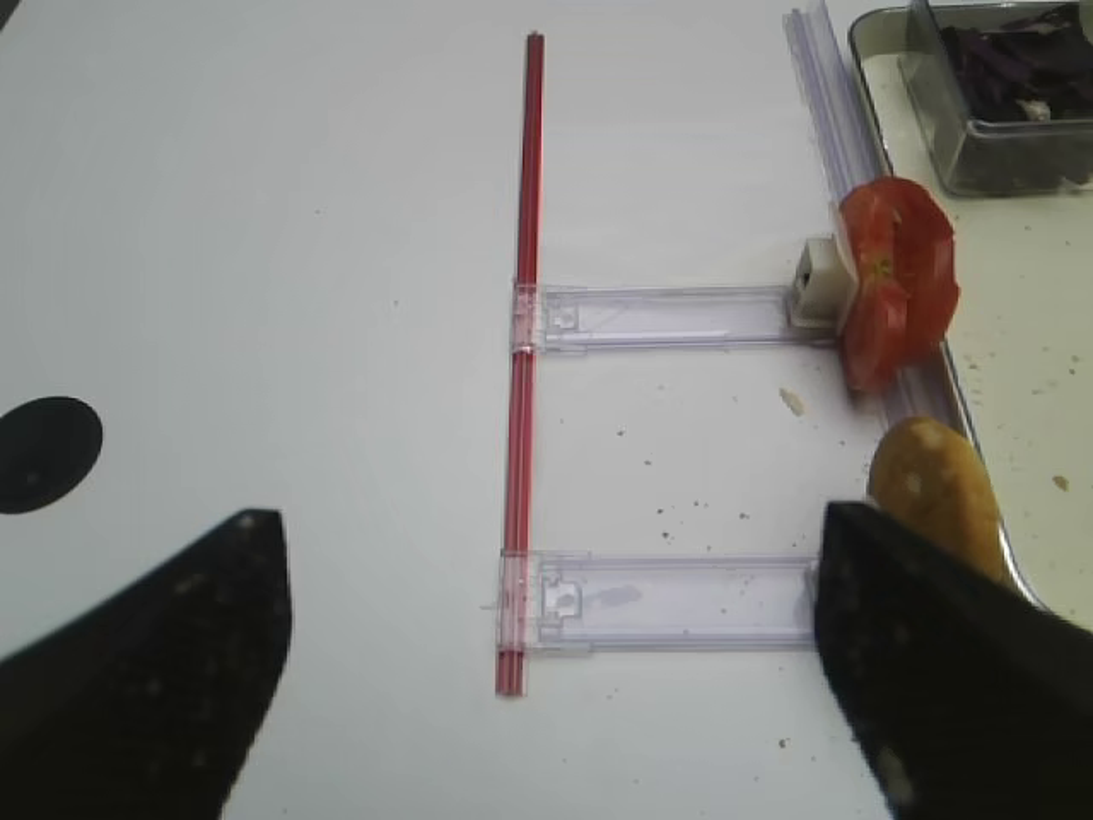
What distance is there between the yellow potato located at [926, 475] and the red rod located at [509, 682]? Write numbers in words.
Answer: one hundred sixty-six millimetres
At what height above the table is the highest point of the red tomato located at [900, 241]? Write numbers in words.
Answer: sixty-five millimetres
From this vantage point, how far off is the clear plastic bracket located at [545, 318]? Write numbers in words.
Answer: four hundred nine millimetres
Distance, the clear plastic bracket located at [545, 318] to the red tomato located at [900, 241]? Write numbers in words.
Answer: one hundred sixty-two millimetres
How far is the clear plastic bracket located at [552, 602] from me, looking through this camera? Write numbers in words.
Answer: three hundred thirty-two millimetres
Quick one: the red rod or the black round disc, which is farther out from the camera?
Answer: the black round disc
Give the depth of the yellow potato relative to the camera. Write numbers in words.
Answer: two hundred sixty-eight millimetres
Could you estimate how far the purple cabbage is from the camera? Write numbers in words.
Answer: four hundred thirty-four millimetres
